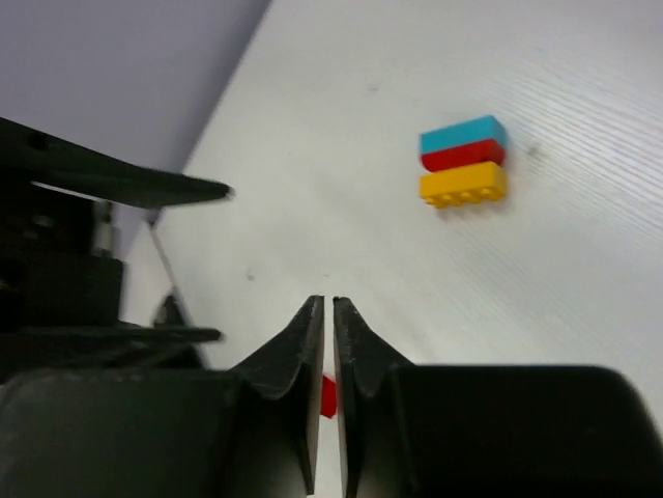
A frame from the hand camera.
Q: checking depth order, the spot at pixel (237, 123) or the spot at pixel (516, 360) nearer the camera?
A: The spot at pixel (516, 360).
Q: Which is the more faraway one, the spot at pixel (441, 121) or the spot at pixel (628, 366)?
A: The spot at pixel (441, 121).
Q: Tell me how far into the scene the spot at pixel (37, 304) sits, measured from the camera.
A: Approximately 18.8 cm.
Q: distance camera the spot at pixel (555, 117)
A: Approximately 30.9 cm.
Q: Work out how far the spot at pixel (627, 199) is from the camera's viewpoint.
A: Approximately 27.0 cm.
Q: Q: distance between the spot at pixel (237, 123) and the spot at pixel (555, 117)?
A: Approximately 43.8 cm.
